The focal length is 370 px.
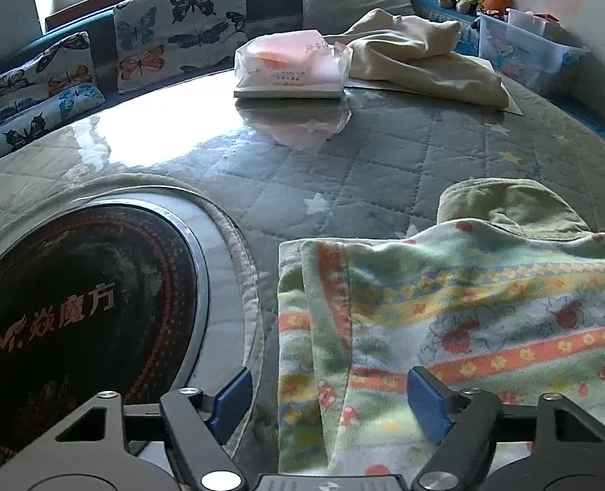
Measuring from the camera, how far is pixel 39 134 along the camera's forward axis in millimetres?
1180

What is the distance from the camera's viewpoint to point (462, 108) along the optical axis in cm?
37.2

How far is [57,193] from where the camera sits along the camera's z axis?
30.5cm

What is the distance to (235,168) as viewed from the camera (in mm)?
299

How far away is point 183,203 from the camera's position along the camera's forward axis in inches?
10.76

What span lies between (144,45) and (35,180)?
136.6 centimetres

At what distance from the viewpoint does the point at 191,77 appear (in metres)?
1.391

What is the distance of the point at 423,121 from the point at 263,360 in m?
0.286

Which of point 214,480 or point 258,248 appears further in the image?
point 258,248

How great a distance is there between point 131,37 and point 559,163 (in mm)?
1668

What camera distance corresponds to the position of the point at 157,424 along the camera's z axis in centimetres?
8.7

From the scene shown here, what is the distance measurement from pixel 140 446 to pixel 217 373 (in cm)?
5.4

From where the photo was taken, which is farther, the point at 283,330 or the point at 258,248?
the point at 258,248

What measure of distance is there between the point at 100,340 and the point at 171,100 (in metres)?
0.326

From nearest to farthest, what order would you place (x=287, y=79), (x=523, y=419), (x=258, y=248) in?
(x=523, y=419)
(x=258, y=248)
(x=287, y=79)

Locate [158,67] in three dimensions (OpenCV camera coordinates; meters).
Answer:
(-0.634, -0.784, 1.406)

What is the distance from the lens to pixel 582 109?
1112 millimetres

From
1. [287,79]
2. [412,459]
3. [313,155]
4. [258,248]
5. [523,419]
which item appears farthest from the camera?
[287,79]

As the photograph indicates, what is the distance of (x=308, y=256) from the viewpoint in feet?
0.630

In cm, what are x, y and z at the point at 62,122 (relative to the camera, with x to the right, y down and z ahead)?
(-97.5, -52.1, 121.9)

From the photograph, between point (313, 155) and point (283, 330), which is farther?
point (313, 155)

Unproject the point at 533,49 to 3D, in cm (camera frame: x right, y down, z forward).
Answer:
(86.1, -79.4, 108.8)

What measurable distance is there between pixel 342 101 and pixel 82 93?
1418 mm
